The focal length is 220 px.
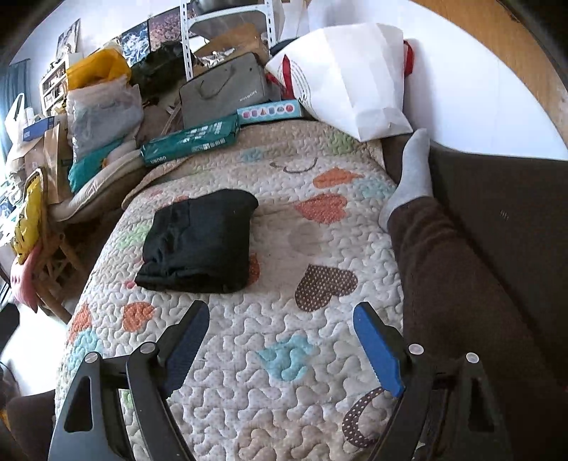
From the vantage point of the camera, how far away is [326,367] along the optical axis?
0.624 ft

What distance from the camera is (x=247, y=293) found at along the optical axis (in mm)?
277

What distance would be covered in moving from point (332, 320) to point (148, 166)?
698 mm

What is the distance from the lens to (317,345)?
0.692ft

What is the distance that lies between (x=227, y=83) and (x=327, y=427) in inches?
38.00

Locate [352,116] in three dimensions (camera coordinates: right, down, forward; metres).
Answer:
(0.173, -0.306, 0.439)

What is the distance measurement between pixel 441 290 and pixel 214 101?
2.920ft

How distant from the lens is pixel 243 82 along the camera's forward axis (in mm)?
631

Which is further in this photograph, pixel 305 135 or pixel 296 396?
pixel 305 135

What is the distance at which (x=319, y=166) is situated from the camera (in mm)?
490

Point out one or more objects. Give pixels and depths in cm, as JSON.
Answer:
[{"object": "white paper bag", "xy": [347, 75], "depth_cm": 38.2}, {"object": "grey sock", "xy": [415, 177], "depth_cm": 28.8}, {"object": "teal package", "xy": [192, 142], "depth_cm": 55.2}, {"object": "grey bag", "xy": [224, 92], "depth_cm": 66.5}]

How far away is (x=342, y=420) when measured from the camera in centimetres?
14.1

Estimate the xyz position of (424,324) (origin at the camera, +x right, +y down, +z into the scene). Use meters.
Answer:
(0.128, 0.072, 0.153)

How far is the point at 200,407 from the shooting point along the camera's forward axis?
6.39 inches

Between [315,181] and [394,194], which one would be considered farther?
[315,181]

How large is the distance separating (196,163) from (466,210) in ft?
2.168

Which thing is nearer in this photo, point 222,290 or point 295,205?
point 222,290

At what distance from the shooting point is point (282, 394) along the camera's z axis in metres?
0.174
